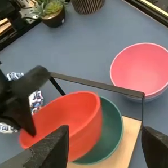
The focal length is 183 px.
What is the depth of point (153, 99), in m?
0.47
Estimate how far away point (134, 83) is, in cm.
47.8
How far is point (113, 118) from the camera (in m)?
0.38
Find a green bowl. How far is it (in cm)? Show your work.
Position in the image: (111, 134)
Endpoints: (91, 163), (116, 105)
Apparent span = √((116 - 91)² + (163 - 105)²) = 63 px
Actual span ≈ 12.4 cm
Distance from the camera = focal length × actual span / apparent span = 183 × 12.4 / 63 = 36.0 cm
